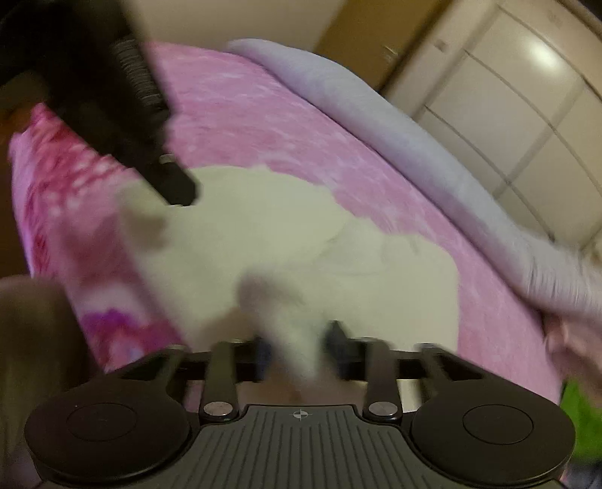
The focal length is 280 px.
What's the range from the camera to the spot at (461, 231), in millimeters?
734
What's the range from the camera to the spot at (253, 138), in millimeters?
488
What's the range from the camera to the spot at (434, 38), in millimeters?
1528
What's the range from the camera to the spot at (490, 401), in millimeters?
52
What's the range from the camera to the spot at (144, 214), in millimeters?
192
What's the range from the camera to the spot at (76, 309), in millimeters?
153
